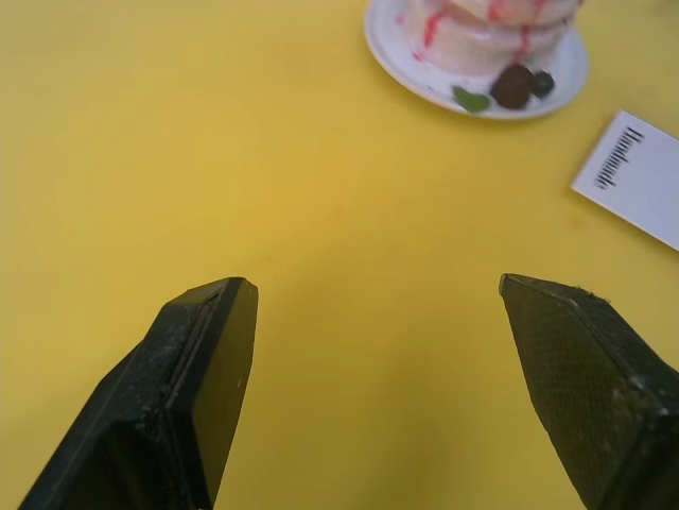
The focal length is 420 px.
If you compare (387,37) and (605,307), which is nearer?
(605,307)

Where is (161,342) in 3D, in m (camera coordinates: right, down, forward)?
(-0.028, 0.014, 0.066)

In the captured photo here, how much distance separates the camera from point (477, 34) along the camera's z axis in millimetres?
194

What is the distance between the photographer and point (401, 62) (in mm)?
212

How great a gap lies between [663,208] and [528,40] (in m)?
0.097

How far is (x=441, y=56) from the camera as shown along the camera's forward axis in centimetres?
20.5

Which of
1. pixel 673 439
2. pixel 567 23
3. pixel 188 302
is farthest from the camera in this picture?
pixel 567 23

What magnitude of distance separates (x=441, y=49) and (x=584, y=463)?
0.192 meters

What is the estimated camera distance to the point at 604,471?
0.064 m

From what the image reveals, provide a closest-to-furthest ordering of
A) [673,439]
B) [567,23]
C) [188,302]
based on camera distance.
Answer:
[673,439] → [188,302] → [567,23]

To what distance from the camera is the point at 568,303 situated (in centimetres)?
7.5

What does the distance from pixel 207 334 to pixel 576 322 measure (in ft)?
0.203

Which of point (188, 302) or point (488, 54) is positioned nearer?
point (188, 302)

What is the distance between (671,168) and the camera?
192 mm

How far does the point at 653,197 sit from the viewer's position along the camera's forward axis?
0.603 ft

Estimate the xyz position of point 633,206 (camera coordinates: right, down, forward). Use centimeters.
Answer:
(13.0, -2.0, 18.0)

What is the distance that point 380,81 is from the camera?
20.8cm

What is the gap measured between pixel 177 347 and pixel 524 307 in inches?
2.76

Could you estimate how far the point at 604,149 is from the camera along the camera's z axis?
0.641 feet

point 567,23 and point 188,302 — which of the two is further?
point 567,23

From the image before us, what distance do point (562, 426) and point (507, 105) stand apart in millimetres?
171

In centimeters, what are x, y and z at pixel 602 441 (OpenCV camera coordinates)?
(4.1, 2.9, 6.5)

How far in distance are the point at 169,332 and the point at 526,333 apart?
71 millimetres
